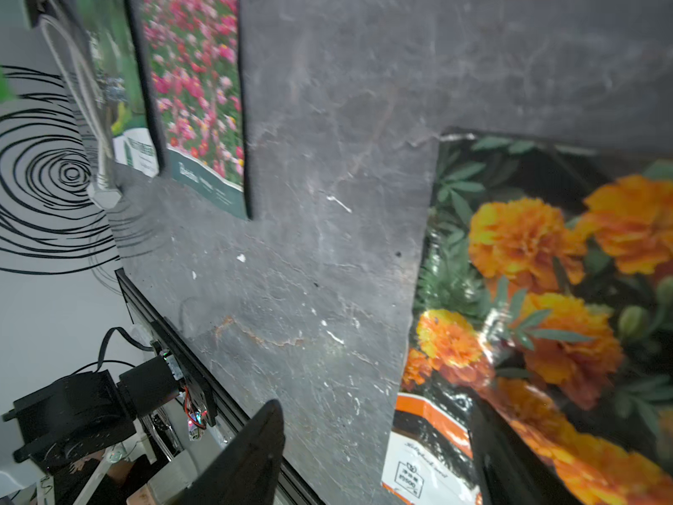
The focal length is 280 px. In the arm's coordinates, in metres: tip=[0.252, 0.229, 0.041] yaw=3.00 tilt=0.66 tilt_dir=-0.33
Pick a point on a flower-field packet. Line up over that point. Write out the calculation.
Flower-field packet: pixel (603, 299)
Where the gripper would land: (424, 360)
Gap right in the picture ≈ 0.050 m
Gap up in the picture ≈ 0.044 m
Picture right, in the arm's axes = (cos(yaw), sin(yaw)) = (cos(3.00), sin(3.00)) = (-0.990, 0.141)
Picture up, in the arm's axes = (-sin(yaw), cos(yaw)) = (-0.141, -0.990)
Move = gap right * picture right + gap up * picture up = 0.050 * (-0.990, 0.141) + 0.044 * (-0.141, -0.990) = (-0.056, -0.037) m
Goal = tip + move = (0.252, 0.229) + (-0.056, -0.037) = (0.196, 0.192) m
Distance to move = sqrt((-0.056)^2 + (-0.037)^2) = 0.067 m
Lined up before the move (within 0.02 m)? 0.067 >= 0.02, so no
